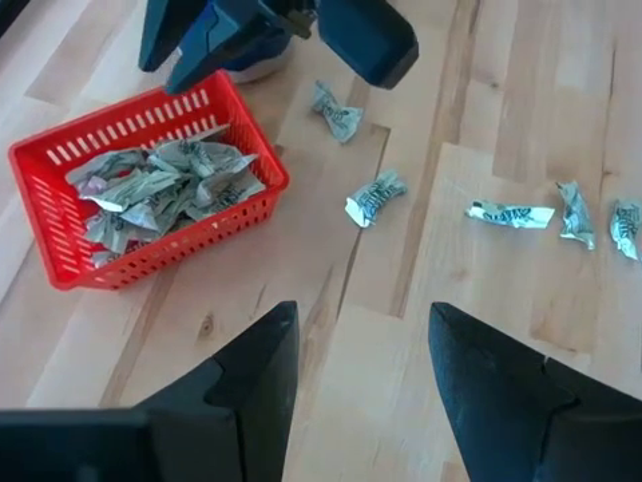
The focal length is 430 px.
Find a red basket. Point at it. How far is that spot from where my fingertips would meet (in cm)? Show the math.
Where the fingertips would meet: pixel (366, 321), depth ≈ 11.0 cm
Red basket: pixel (157, 115), depth ≈ 31.2 cm
Ahead = object depth - fingertip depth = 31.2 - 11.0 = 20.2 cm
Right of the fingertips ≈ -13.2 cm
Down from the fingertips ≈ -11.3 cm
Distance = √(ahead² + right² + down²) = √(20.2² + (-13.2)² + (-11.3)²) = 26.6 cm
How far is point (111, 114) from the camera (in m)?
0.29
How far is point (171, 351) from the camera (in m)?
0.29
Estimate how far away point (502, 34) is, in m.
0.41
